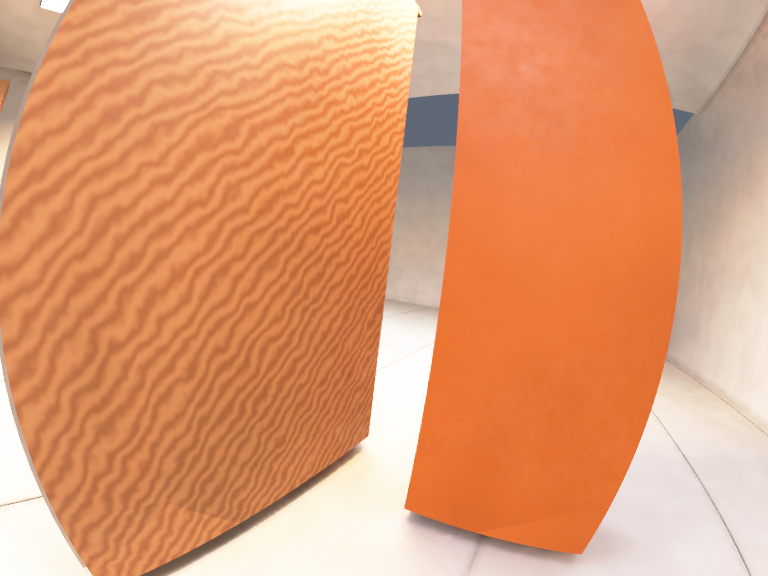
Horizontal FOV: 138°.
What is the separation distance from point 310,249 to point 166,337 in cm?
40.5

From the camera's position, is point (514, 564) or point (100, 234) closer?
point (100, 234)

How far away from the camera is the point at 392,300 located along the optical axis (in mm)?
6492

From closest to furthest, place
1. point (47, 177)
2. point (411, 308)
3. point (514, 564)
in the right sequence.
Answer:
point (47, 177)
point (514, 564)
point (411, 308)

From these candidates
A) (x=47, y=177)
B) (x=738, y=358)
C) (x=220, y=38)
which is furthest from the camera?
(x=738, y=358)

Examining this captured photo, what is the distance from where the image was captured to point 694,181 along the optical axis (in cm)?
260.0

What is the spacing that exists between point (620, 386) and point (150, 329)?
916mm

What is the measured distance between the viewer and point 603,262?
22.03 inches

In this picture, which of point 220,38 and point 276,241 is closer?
point 220,38

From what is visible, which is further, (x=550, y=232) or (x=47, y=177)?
(x=550, y=232)

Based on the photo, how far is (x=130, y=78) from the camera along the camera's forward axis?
301mm

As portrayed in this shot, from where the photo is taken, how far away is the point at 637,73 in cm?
47.0

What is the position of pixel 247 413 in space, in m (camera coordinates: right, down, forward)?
(-0.306, 0.282, 0.634)

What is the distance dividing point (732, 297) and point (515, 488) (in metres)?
3.304

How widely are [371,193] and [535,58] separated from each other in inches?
24.74

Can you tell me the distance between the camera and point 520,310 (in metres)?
0.649

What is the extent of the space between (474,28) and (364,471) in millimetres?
1478

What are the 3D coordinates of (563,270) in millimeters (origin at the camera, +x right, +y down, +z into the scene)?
(381, -37, 603)

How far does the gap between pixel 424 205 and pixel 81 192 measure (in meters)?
6.305

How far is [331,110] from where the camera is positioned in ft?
2.402

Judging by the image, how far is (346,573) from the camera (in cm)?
56.1

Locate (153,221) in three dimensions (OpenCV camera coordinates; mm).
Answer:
(-365, -105, 406)

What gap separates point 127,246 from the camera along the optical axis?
37.2 centimetres
